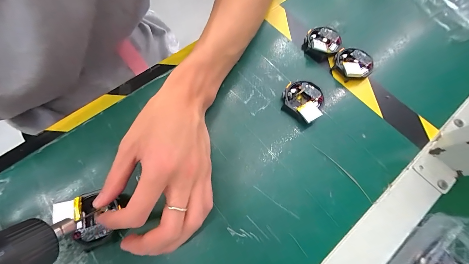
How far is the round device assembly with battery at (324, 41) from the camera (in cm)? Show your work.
Opposite edges: (304, 40), (341, 40)
Physical span ≈ 5.4 cm
Apparent span = 341 - 304 = 37 px
Focal length ≈ 200 px
Depth = focal length × physical span / apparent span = 200 × 5.4 / 37 = 29.2 cm
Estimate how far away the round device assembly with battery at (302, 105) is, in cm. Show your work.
Opposite edges: (306, 81), (306, 123)
Physical span ≈ 5.3 cm
Apparent span = 123 - 81 = 42 px
Depth = focal length × physical span / apparent span = 200 × 5.3 / 42 = 25.2 cm
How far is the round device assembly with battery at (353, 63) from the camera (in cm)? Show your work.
Opposite edges: (332, 67), (373, 67)
Physical span ≈ 5.6 cm
Apparent span = 373 - 332 = 41 px
Depth = focal length × physical span / apparent span = 200 × 5.6 / 41 = 27.3 cm
